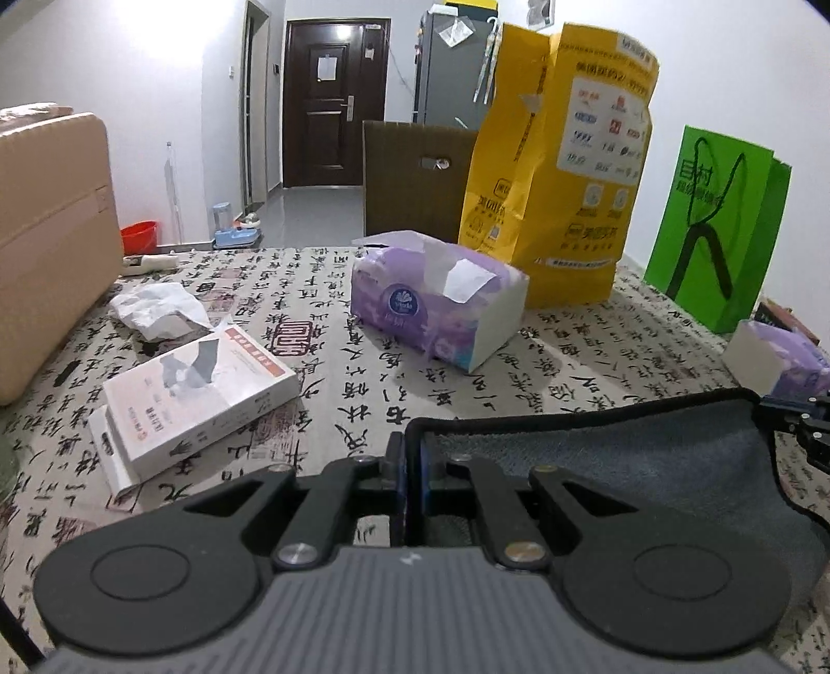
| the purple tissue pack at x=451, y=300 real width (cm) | 9.1 |
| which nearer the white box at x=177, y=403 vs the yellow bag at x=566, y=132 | white box |
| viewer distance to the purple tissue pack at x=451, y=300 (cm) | 27.5 |
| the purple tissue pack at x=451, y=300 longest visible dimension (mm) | 156 |
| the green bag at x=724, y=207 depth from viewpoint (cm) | 36.4 |
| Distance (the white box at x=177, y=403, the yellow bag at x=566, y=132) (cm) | 37.1 |
